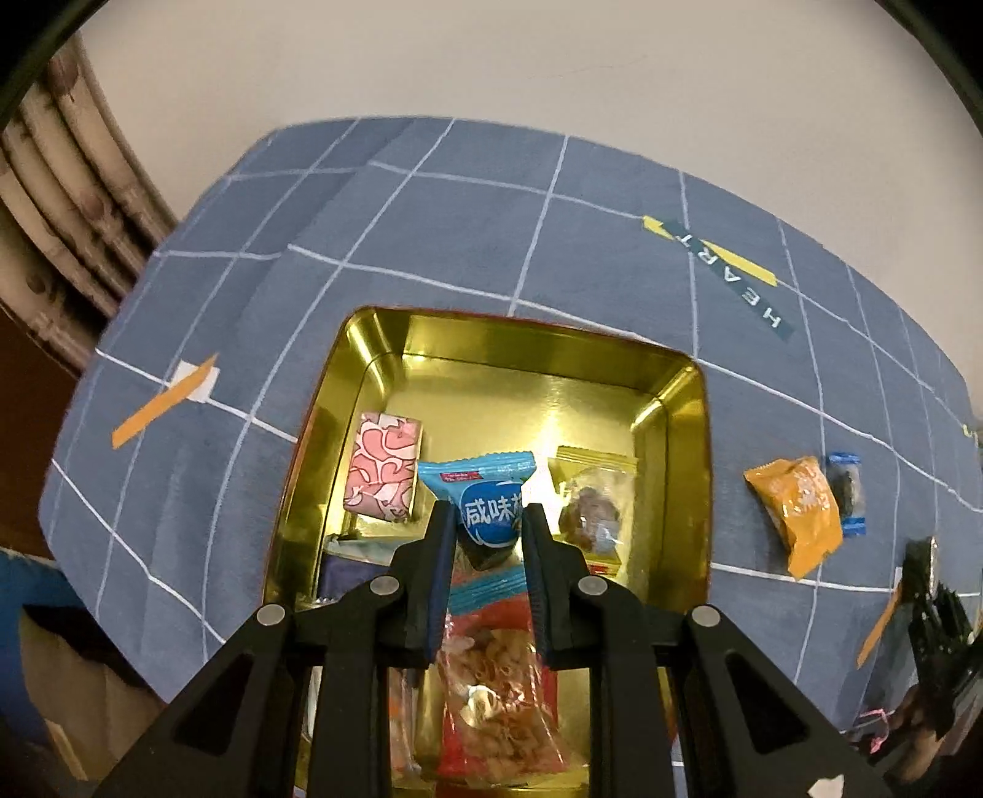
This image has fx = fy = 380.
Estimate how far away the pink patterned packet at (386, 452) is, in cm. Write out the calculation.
True span ~ 4.8 cm
Edges: (375, 517), (393, 416)
Span in the image = sqrt((393 - 375)**2 + (517 - 416)**2) = 103 px
Depth = focal length * true span / span in the image = 380 * 4.8 / 103 = 17.7 cm
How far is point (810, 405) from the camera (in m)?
0.212
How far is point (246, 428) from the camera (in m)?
0.184
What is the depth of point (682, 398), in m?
0.178
